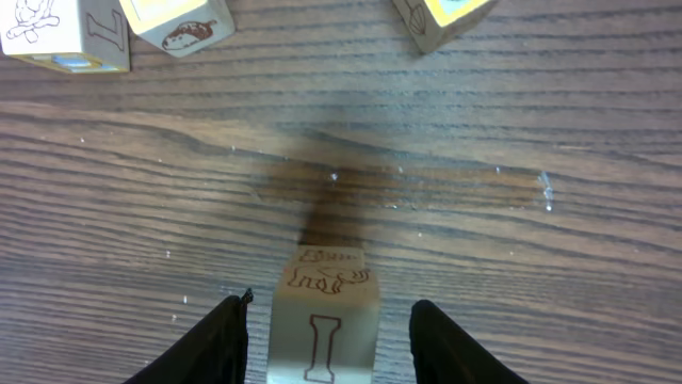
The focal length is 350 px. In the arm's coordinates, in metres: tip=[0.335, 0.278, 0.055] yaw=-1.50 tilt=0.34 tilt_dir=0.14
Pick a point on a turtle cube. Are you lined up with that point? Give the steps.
Turtle cube: at (325, 300)
Going straight down, the gripper lands at: (337, 317)
Error right in the image ≈ -0.004 m
Error up in the image ≈ 0.006 m
Image right, in the arm's axes = (cos(yaw), sin(yaw)) = (cos(-1.50), sin(-1.50)) = (0.071, -0.997)
Image up, in the arm's axes = (-sin(yaw), cos(yaw)) = (0.997, 0.071)
Move = error right × image right + error up × image up = -0.004 × (0.071, -0.997) + 0.006 × (0.997, 0.071) = (0.006, 0.004) m
Goal = tip + move = (0.335, 0.278) + (0.006, 0.004) = (0.341, 0.282) m
Length of the move = √(0.006² + 0.004²) = 0.007 m
Lined up (within 0.02 m)? 0.007 < 0.02, so yes
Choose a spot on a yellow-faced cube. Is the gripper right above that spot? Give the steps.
Yellow-faced cube: at (439, 19)
Going straight down, the gripper lands at: (337, 317)
Error right in the image ≈ 0.033 m
Error up in the image ≈ 0.091 m
Image right, in the arm's axes = (cos(yaw), sin(yaw)) = (cos(-1.50), sin(-1.50)) = (0.071, -0.997)
Image up, in the arm's axes = (-sin(yaw), cos(yaw)) = (0.997, 0.071)
Move = error right × image right + error up × image up = 0.033 × (0.071, -0.997) + 0.091 × (0.997, 0.071) = (0.093, -0.026) m
Goal = tip + move = (0.335, 0.278) + (0.093, -0.026) = (0.428, 0.252) m
Length of the move = √(0.093² + (-0.026)²) = 0.097 m
Lined up (within 0.02 m)? 0.097 ≥ 0.02, so no
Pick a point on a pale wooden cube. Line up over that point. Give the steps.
Pale wooden cube: at (181, 26)
Going straight down, the gripper lands at: (337, 317)
Error right in the image ≈ -0.061 m
Error up in the image ≈ 0.093 m
Image right, in the arm's axes = (cos(yaw), sin(yaw)) = (cos(-1.50), sin(-1.50)) = (0.071, -0.997)
Image up, in the arm's axes = (-sin(yaw), cos(yaw)) = (0.997, 0.071)
Move = error right × image right + error up × image up = -0.061 × (0.071, -0.997) + 0.093 × (0.997, 0.071) = (0.088, 0.067) m
Goal = tip + move = (0.335, 0.278) + (0.088, 0.067) = (0.423, 0.345) m
Length of the move = √(0.088² + 0.067²) = 0.111 m
Lined up to begin with (within 0.02 m)? 0.111 ≥ 0.02, so no
